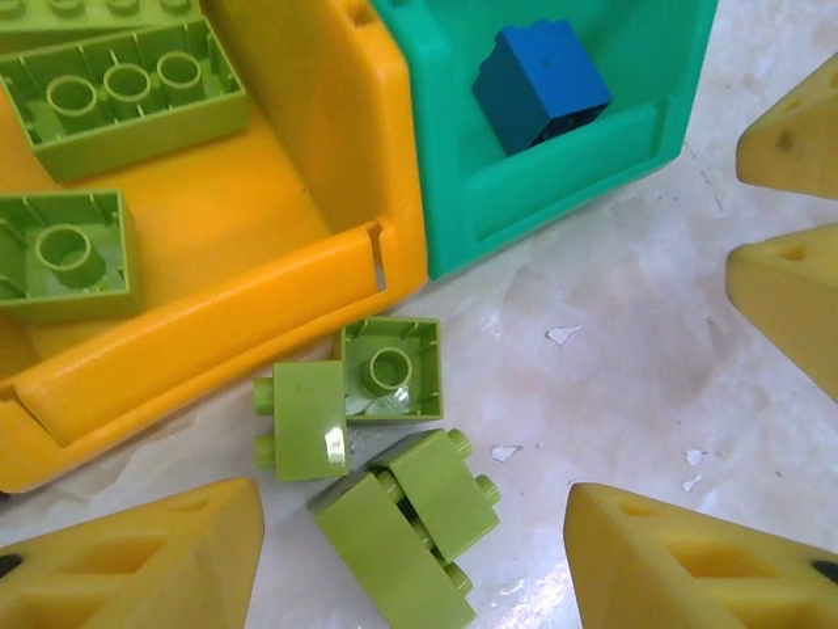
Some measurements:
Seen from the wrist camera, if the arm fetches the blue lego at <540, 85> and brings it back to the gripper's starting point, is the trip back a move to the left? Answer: Yes.
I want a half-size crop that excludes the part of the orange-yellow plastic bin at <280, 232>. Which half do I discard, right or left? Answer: Left.
